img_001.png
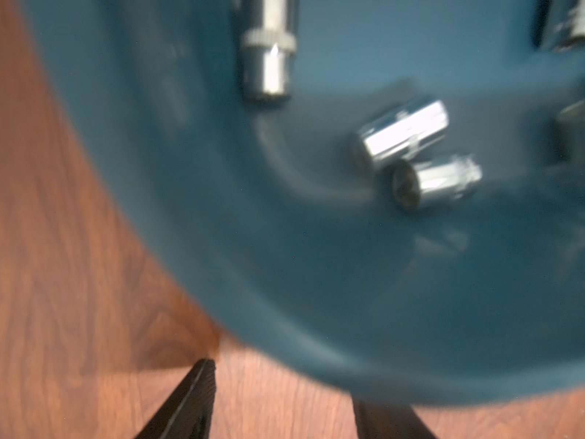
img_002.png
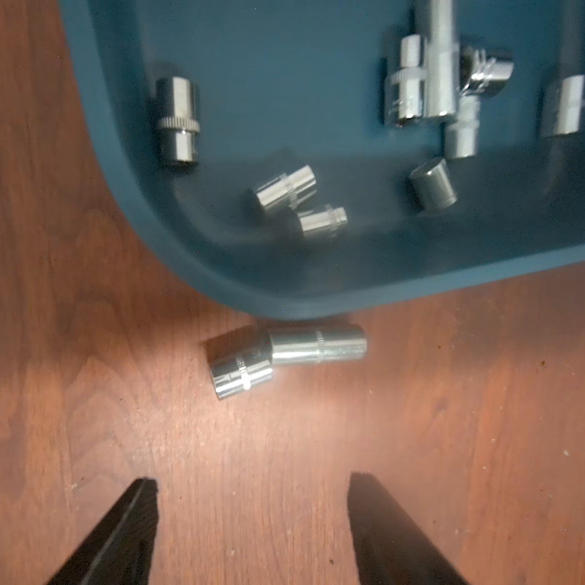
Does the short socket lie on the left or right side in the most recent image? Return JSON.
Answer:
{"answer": "left"}
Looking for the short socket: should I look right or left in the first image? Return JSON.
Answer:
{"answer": "right"}
